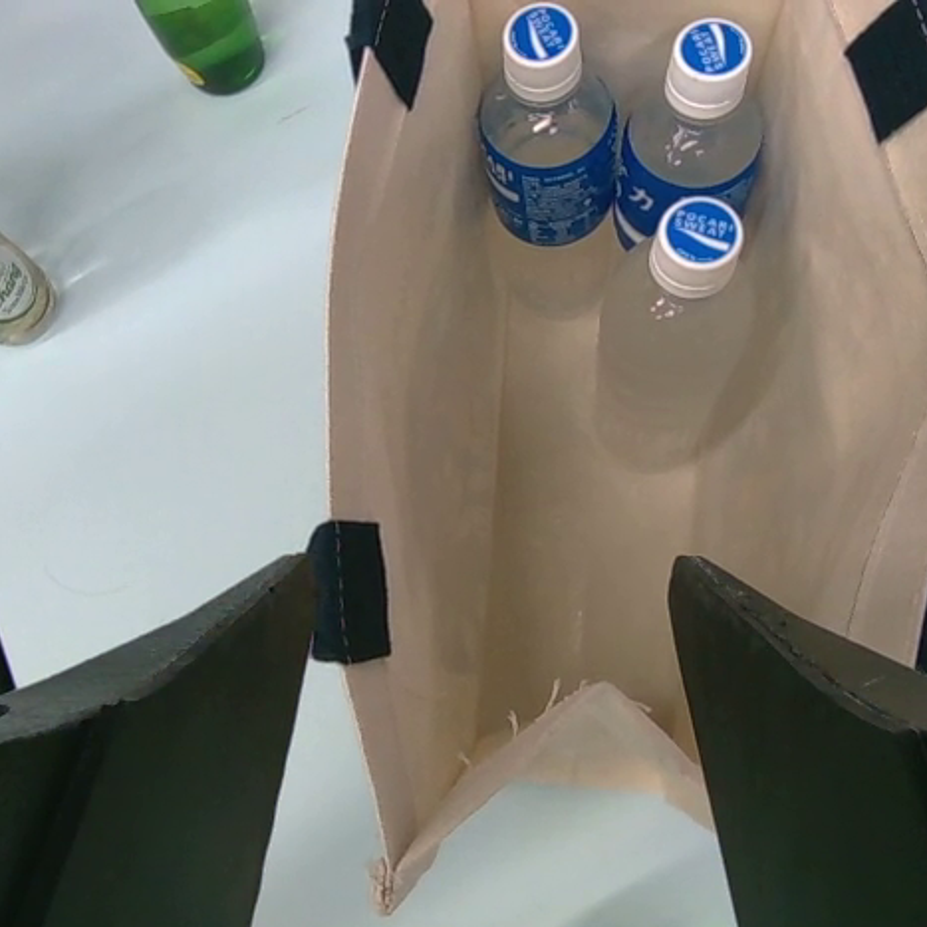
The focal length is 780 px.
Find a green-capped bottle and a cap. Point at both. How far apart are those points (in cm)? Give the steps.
Green-capped bottle: pixel (213, 40), depth ~ 52.2 cm
Cap: pixel (707, 80), depth ~ 28.8 cm
Difference in the image plane ~ 31.0 cm
Depth difference = 52.2 - 28.8 = 23.4 cm
Straight-line distance = sqrt(difference in the image plane**2 + depth difference**2) = sqrt(31.0**2 + 23.4**2) = 38.8 cm
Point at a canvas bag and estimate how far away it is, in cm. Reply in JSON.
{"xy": [491, 556], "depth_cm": 44.9}
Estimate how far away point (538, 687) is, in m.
0.429
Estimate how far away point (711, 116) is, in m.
0.304
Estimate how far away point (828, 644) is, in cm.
9.8
